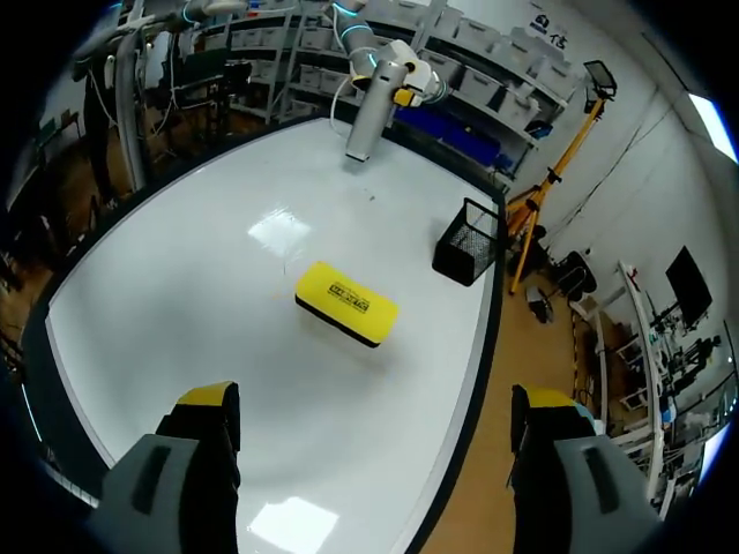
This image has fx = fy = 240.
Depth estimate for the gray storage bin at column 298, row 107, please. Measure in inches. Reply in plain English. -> Roughly 76.4 inches.
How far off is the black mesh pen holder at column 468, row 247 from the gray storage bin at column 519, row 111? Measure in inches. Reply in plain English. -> I'd say 67.2 inches.
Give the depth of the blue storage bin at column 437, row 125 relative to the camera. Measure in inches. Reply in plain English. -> The camera is 61.8 inches from the blue storage bin at column 437, row 125.
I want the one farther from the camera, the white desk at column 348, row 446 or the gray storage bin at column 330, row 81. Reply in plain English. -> The gray storage bin lies farther out.
